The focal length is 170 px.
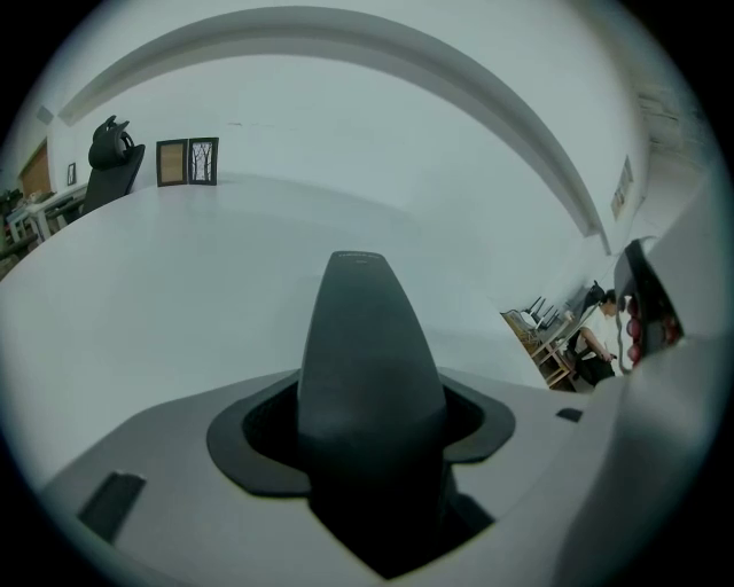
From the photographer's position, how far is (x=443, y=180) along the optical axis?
25.19 inches

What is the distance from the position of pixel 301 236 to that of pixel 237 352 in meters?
0.21

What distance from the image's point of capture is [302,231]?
285 millimetres

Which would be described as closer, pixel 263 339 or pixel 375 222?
pixel 263 339

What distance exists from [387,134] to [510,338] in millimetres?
763

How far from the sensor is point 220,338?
112 mm

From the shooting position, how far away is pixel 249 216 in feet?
0.90

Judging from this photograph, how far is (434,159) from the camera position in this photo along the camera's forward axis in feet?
1.93

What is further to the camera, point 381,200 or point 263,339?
point 381,200

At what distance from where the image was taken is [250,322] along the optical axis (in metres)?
0.13

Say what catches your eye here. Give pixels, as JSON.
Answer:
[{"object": "telephone", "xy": [369, 345]}, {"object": "person", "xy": [596, 345]}]

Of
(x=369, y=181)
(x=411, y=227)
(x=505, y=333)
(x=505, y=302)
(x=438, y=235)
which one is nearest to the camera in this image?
(x=505, y=333)

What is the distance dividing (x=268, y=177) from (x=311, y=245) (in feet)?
1.99

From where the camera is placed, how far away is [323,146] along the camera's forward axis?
0.54m

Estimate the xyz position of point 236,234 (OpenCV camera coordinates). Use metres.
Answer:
(-0.196, -0.086, 0.220)

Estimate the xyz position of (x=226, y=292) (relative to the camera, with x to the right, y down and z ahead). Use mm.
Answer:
(-139, 2, 145)

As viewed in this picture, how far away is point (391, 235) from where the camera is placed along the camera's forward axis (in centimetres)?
39.0

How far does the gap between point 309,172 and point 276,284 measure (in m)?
0.65
